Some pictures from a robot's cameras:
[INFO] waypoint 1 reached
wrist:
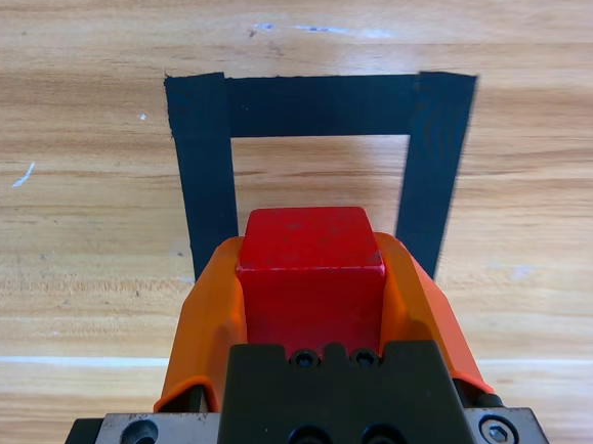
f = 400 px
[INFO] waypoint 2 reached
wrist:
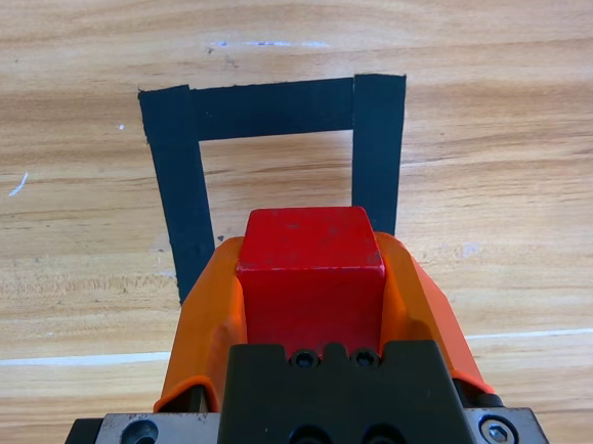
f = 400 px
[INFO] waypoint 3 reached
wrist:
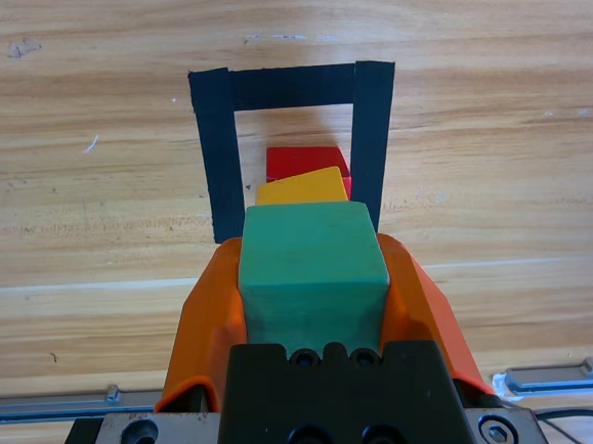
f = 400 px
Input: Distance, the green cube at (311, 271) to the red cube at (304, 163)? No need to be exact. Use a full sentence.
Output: The Euclidean distance from the green cube at (311, 271) to the red cube at (304, 163) measures 11 cm.
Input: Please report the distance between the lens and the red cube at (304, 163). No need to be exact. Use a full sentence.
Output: From the viewpoint of this photo, the red cube at (304, 163) is 21 cm away.
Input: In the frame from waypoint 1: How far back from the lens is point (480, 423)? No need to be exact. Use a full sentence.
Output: Point (480, 423) sits 7 cm from the camera.
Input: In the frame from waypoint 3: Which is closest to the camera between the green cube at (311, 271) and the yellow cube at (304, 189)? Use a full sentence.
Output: Looking at the green cube at (311, 271) and the yellow cube at (304, 189), the camera sits closer to the green cube.
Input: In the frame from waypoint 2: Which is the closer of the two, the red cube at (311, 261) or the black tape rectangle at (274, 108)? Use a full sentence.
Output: Of the red cube at (311, 261) and the black tape rectangle at (274, 108), the lower depth value goes to the red cube.
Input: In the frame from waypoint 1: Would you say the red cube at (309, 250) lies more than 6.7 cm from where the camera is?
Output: yes
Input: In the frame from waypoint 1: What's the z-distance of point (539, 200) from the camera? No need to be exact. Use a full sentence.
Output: The camera is separated from point (539, 200) by 15 cm.
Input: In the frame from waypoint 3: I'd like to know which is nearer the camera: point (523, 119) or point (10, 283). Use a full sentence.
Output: Comparing how far point (523, 119) and point (10, 283) are from the camera, the nearer is point (523, 119).
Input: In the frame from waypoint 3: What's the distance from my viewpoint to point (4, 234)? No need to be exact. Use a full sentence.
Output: The image puts point (4, 234) at a depth of 24 cm.
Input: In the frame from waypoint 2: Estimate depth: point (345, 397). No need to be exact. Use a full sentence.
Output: In camera coordinates, point (345, 397) has a depth of 7 cm.
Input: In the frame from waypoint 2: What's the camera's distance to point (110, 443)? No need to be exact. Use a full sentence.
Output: Seen from the camera, point (110, 443) lies at a depth of 7 cm.
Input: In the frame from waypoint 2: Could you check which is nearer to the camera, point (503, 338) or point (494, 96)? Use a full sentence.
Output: In the comparison between point (503, 338) and point (494, 96), the closer to the camera is point (494, 96).
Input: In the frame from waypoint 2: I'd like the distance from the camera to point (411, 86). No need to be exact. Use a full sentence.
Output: The camera's distance to point (411, 86) comes out to 16 cm.
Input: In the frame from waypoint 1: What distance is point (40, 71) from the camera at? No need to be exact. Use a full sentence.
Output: Point (40, 71) sits 13 cm from the camera.
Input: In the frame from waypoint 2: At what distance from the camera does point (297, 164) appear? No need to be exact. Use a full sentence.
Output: The image puts point (297, 164) at a depth of 17 cm.
